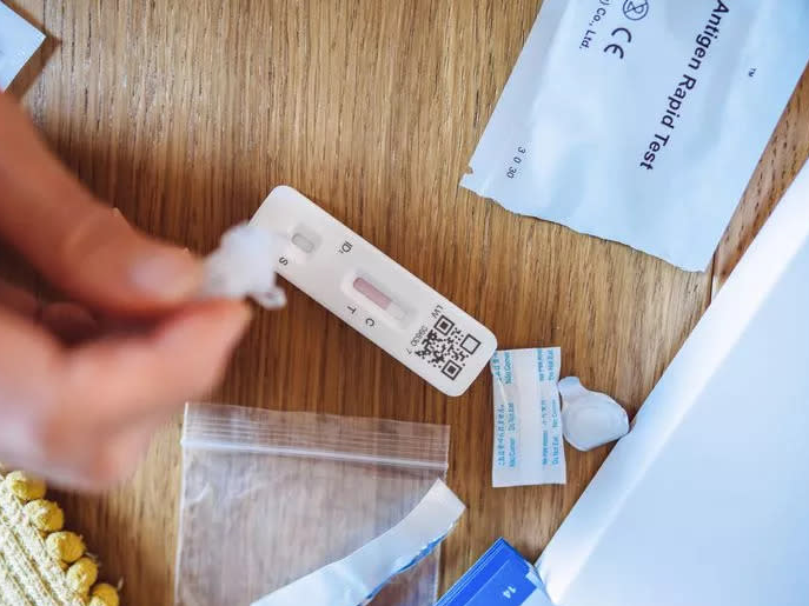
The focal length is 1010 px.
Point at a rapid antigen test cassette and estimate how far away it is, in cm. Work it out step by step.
Pixel: (376, 294)
Opposite edges: (263, 205), (477, 374)
Size in the image = √((477 - 263)² + (374 - 205)²) = 273 px
True size ≈ 6.9 cm
Depth = focal length · true size / size in the image = 1010 · 6.9 / 273 = 25.5 cm
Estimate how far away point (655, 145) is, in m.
0.259
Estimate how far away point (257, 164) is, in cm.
25.9
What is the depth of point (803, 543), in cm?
23.2
